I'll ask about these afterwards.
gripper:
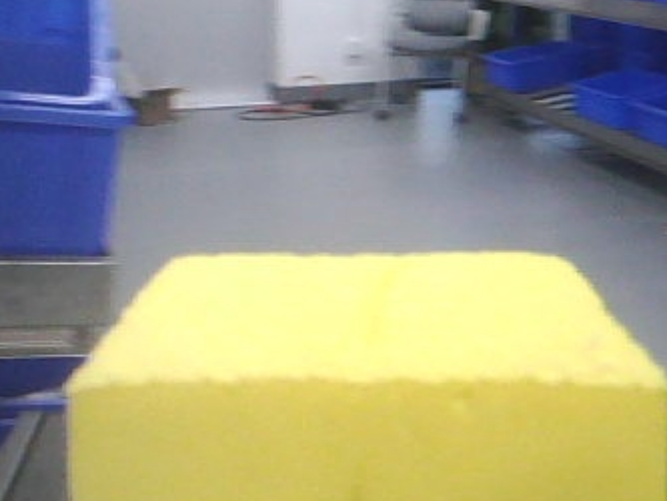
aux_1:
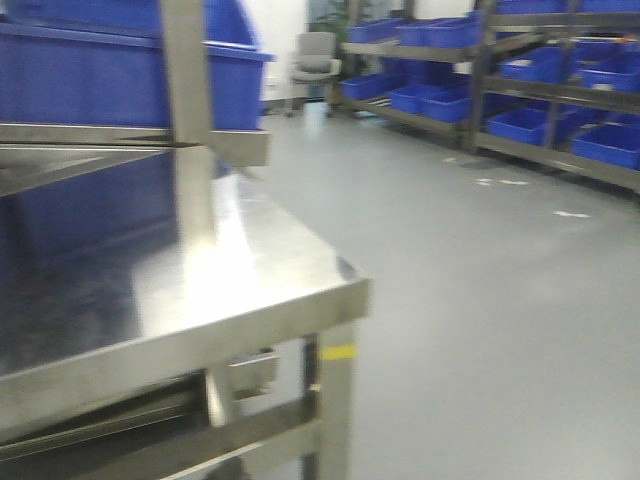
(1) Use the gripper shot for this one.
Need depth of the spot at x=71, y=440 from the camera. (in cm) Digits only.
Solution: 8.3
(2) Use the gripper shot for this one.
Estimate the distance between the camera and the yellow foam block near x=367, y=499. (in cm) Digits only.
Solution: 7.8
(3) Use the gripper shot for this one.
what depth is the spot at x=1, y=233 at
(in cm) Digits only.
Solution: 94.9
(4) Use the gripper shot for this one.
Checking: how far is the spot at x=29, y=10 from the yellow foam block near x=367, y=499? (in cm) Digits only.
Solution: 128.3
